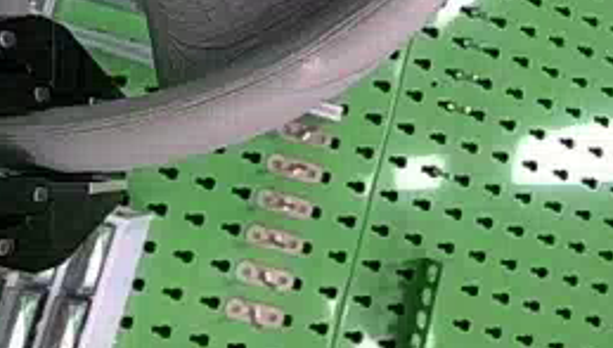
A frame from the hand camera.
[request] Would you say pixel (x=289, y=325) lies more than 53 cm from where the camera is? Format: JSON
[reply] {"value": true}
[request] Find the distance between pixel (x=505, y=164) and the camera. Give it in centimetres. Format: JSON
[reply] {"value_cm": 74.3}
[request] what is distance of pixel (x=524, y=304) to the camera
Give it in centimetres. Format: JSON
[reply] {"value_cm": 74.7}
